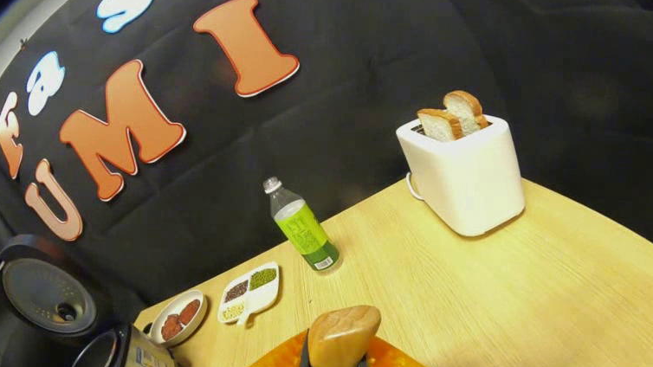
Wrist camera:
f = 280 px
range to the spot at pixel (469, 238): 361 mm
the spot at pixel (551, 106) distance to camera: 493 mm
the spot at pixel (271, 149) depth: 664 mm
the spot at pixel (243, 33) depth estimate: 555 mm
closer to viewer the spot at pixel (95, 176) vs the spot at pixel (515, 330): The spot at pixel (515, 330)
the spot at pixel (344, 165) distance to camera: 694 mm
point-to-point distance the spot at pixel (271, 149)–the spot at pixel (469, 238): 495 mm
